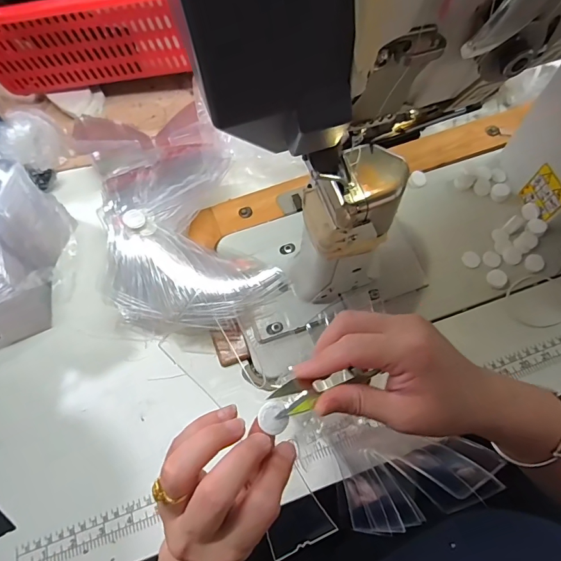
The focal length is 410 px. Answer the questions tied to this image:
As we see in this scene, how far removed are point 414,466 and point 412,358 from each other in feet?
0.606

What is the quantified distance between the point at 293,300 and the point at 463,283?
19.4cm

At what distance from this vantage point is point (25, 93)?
0.680m

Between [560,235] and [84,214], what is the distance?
1.969ft

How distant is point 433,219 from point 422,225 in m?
0.017

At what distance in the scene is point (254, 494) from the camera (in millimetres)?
214

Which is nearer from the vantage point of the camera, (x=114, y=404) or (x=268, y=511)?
(x=268, y=511)

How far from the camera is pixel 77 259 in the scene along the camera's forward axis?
1.697 feet

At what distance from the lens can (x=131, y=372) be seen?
44.8 centimetres

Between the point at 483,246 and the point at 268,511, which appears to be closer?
the point at 268,511

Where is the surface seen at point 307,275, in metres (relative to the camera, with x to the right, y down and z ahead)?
(0.030, -0.005, 0.451)

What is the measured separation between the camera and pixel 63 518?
14.84 inches

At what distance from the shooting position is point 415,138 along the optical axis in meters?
0.554

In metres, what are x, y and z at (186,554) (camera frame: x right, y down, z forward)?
(-0.050, 0.147, 0.216)

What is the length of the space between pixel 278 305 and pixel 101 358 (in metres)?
0.204

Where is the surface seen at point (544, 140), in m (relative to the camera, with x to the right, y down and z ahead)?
(0.296, -0.155, 0.457)

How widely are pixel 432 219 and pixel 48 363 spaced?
465mm

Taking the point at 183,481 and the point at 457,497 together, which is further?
the point at 457,497

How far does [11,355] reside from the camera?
470 mm

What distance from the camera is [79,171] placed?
1.941 feet

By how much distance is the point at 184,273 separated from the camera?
429 mm

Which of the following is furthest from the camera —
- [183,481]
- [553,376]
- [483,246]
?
[483,246]

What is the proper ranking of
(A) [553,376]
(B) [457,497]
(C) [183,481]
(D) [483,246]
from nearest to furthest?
(C) [183,481], (B) [457,497], (A) [553,376], (D) [483,246]
